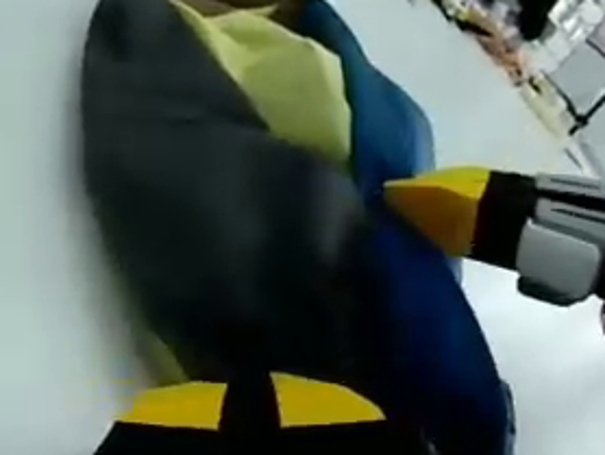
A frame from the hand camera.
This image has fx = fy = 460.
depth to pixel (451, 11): 122.2 cm.
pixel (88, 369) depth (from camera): 11.9 cm.
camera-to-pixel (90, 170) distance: 15.4 cm.
